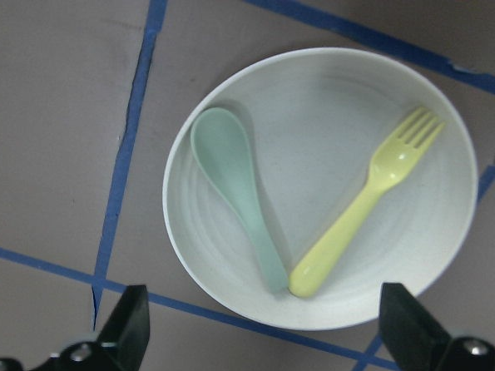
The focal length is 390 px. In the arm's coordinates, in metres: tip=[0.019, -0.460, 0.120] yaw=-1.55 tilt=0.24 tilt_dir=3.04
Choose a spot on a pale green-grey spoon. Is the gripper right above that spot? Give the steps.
Pale green-grey spoon: at (239, 193)
Where the gripper would land: (260, 177)
Error right in the picture ≈ -0.015 m
Error up in the picture ≈ -0.007 m
Picture right, in the arm's axes = (cos(yaw), sin(yaw)) = (cos(-1.55), sin(-1.55)) = (0.021, -1.000)
Picture up, in the arm's axes = (-sin(yaw), cos(yaw)) = (1.000, 0.021)
Move = error right × picture right + error up × picture up = -0.015 × (0.021, -1.000) + (-0.007) × (1.000, 0.021) = (-0.007, 0.015) m
New position = tip + move = (0.019, -0.460) + (-0.007, 0.015) = (0.012, -0.445) m
Length of the move = √((-0.007)² + 0.015²) = 0.017 m
Lined up (within 0.02 m)? 0.017 < 0.02, so yes
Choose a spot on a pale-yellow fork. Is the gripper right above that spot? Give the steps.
Pale-yellow fork: at (367, 209)
Where the gripper would land: (260, 177)
Error right in the picture ≈ 0.072 m
Error up in the picture ≈ -0.018 m
Picture right, in the arm's axes = (cos(yaw), sin(yaw)) = (cos(-1.55), sin(-1.55)) = (0.021, -1.000)
Picture up, in the arm's axes = (-sin(yaw), cos(yaw)) = (1.000, 0.021)
Move = error right × picture right + error up × picture up = 0.072 × (0.021, -1.000) + (-0.018) × (1.000, 0.021) = (-0.016, -0.072) m
New position = tip + move = (0.019, -0.460) + (-0.016, -0.072) = (0.003, -0.532) m
Length of the move = √((-0.016)² + (-0.072)²) = 0.074 m
Lined up (within 0.02 m)? 0.074 ≥ 0.02, so no
